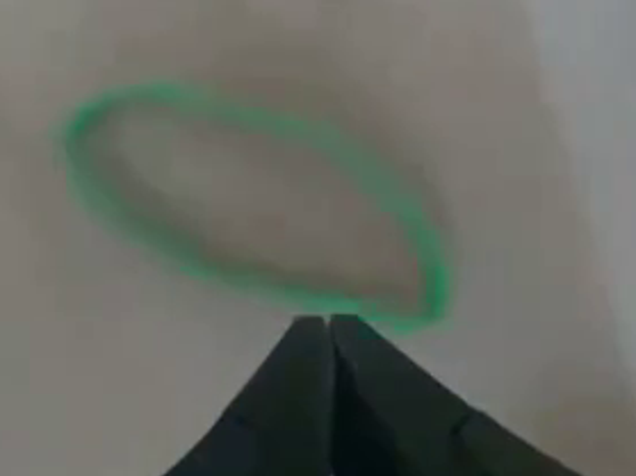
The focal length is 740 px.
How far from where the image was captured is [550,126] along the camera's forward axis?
13.8 cm

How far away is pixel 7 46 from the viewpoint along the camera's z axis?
129 mm

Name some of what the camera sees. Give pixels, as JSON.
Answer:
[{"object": "green rubber band", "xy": [249, 203]}]

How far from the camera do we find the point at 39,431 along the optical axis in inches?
5.90

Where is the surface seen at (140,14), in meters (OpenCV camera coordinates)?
(-0.032, -0.040, 0.129)

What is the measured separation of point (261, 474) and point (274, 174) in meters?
0.084

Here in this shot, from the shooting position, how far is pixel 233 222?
140 millimetres

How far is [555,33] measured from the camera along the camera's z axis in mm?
134

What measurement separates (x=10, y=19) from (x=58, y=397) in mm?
74

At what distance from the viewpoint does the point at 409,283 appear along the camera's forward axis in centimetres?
14.5

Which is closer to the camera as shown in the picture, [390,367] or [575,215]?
[390,367]

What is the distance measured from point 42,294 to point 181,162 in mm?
39

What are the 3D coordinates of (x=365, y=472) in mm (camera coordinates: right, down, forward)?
(5, 24, 76)

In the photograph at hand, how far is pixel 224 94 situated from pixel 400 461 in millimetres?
85

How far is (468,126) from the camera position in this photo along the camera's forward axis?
137 mm

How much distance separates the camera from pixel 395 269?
144 mm
